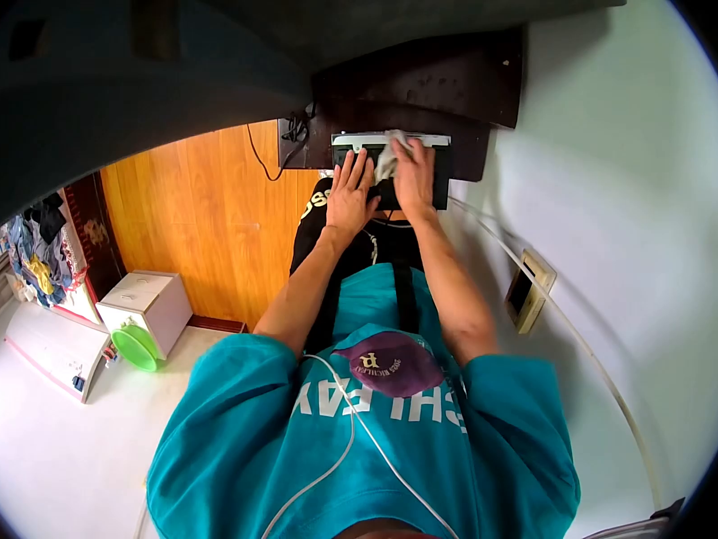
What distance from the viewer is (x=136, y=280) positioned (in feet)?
4.219

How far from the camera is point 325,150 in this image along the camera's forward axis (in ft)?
1.837

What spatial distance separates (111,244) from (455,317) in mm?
1905

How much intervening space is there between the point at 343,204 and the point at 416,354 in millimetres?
314

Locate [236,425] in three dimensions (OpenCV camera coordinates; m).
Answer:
(-0.113, 0.150, 0.212)

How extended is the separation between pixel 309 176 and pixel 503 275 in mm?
979

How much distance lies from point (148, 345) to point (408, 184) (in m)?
1.461

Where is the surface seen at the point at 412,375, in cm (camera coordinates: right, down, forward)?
(5.8, 11.3, 27.5)

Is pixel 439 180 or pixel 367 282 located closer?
pixel 367 282

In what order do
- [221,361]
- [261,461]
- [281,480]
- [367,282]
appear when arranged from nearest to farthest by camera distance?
[281,480], [261,461], [221,361], [367,282]

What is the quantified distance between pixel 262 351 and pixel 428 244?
0.299 metres

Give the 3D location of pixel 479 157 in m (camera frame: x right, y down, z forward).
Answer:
(0.290, -0.263, 0.571)

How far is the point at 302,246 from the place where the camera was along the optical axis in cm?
56.5

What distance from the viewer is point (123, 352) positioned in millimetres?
1175

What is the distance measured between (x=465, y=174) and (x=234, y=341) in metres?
0.580

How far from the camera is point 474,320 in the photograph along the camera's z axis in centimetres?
33.7

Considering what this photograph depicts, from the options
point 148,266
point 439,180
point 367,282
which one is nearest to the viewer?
point 367,282

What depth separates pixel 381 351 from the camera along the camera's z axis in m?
0.305

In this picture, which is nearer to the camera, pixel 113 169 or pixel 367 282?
pixel 367 282

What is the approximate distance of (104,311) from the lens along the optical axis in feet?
3.453

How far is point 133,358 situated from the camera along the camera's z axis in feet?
3.955

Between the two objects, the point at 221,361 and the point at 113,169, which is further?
the point at 113,169

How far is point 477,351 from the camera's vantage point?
0.313 metres
